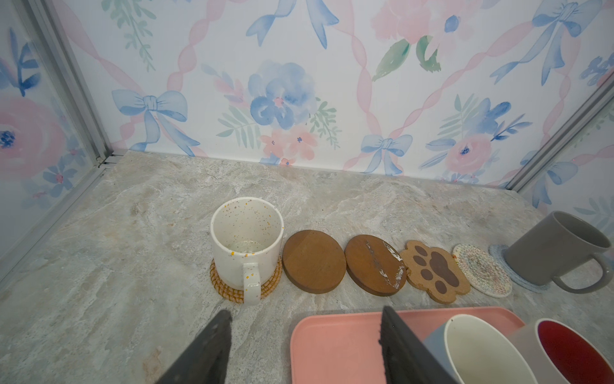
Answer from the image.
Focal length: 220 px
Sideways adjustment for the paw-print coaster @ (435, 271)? right: 24.1 cm
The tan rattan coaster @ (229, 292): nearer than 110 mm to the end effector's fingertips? no
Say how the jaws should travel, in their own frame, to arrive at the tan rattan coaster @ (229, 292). left: 10.2 cm, down: 15.9 cm and forward: 14.7 cm
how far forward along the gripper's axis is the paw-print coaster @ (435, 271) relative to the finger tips 22.8 cm
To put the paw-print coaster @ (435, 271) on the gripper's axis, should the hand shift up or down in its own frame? down
